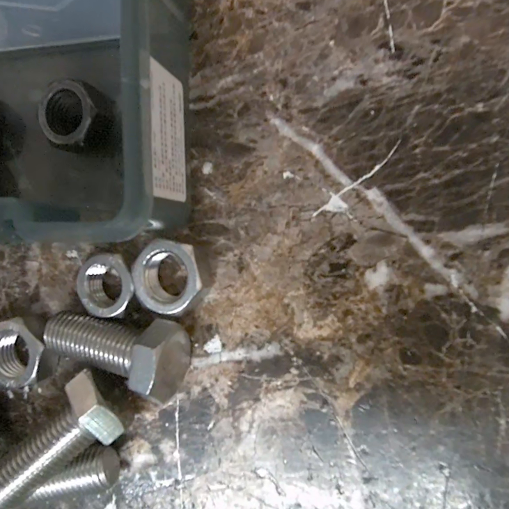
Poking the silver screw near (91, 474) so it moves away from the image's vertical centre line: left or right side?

Right.

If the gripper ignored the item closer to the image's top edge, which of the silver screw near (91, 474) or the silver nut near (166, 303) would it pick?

The silver screw.

